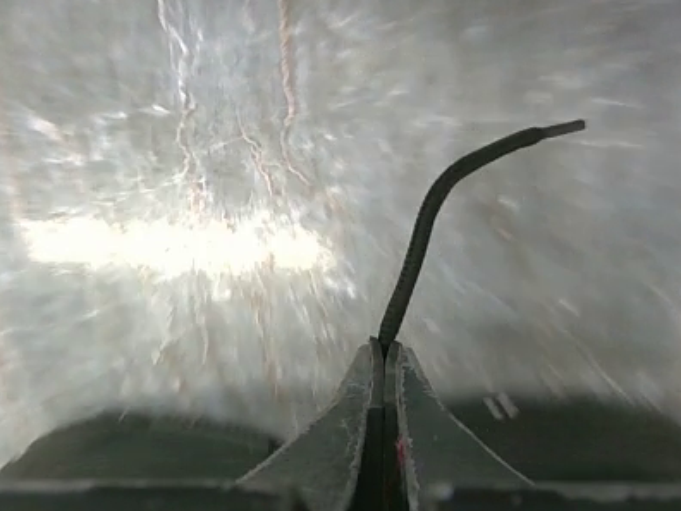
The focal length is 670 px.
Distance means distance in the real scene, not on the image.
Question: Measure the straight-line distance from point (x=214, y=30) to point (x=374, y=234). Roughly is fine. Spell it out.
Answer: Eight centimetres

Question: How far is point (x=133, y=448) away from point (x=49, y=16)? Roughly is fine. Spell it out.
Answer: Thirteen centimetres

Question: If I'm looking through this camera, how far away is point (x=152, y=436)? Roughly is fine. Spell it out.
Answer: Twenty-two centimetres

Question: Give me the direct distance from point (x=183, y=45) to point (x=152, y=436). Roughly is fine. Spell it out.
Answer: Twelve centimetres

Question: Range to point (x=183, y=45)? Roughly is fine. Spell it out.
Answer: Twenty centimetres

